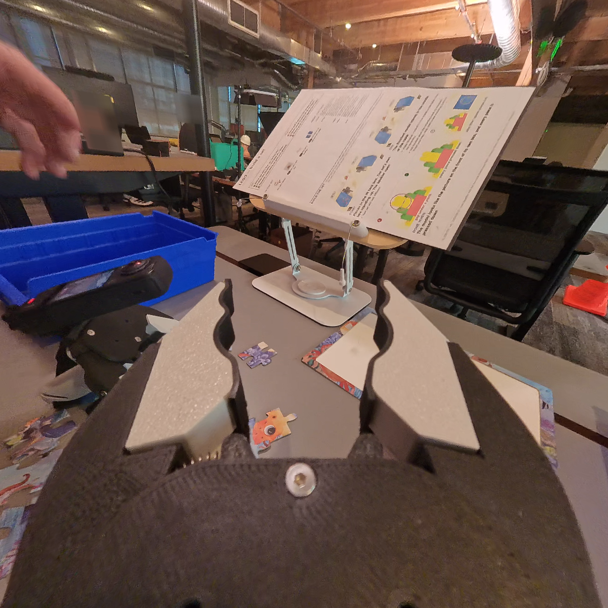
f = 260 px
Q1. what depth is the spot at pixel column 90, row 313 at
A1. It's about 8 inches away.

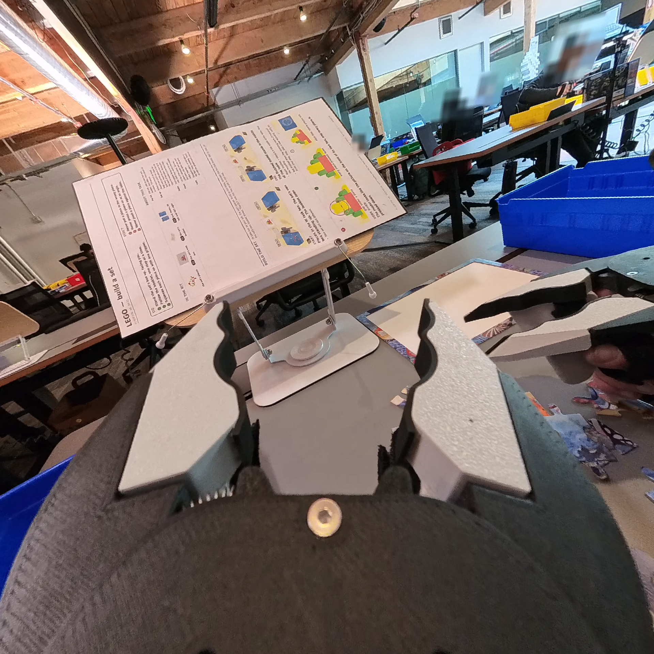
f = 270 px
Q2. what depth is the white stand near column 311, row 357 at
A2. It's about 19 inches away.

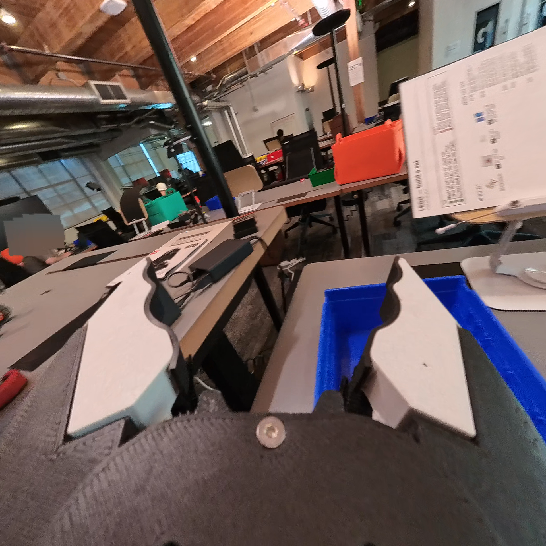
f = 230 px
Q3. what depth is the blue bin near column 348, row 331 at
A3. It's about 18 inches away.

